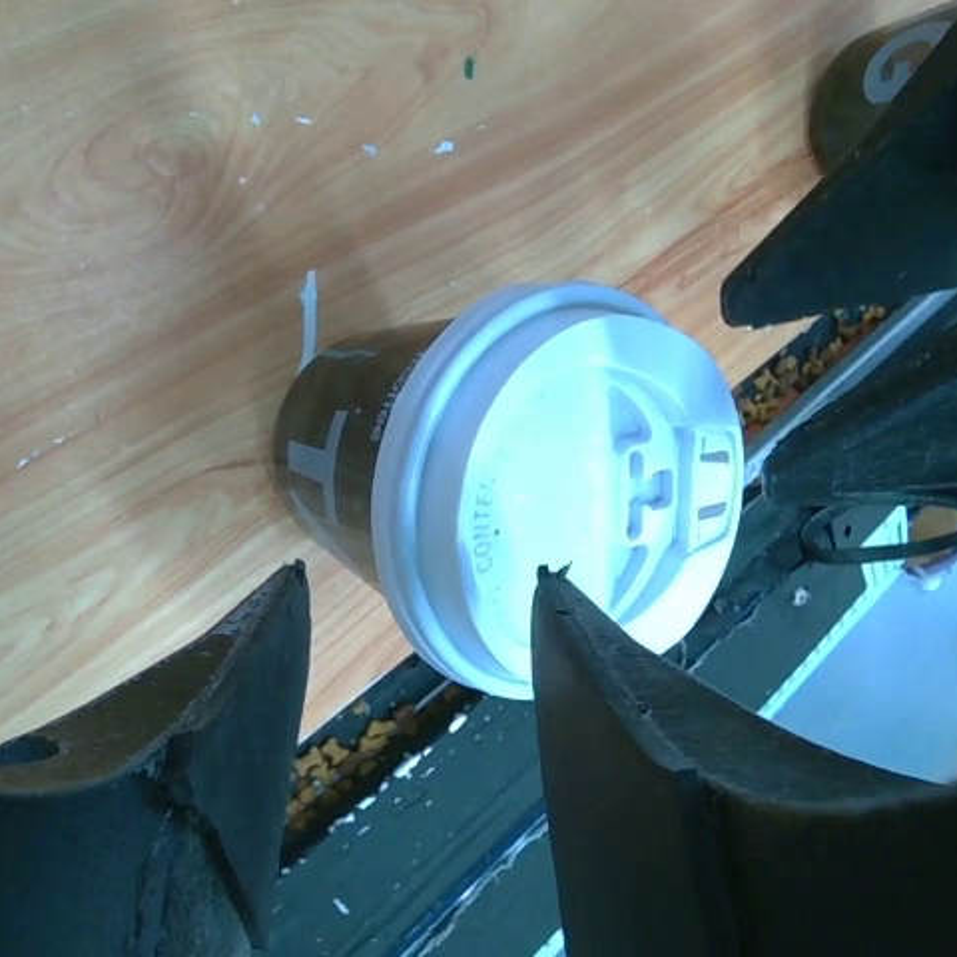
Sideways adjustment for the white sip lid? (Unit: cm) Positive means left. -2.6
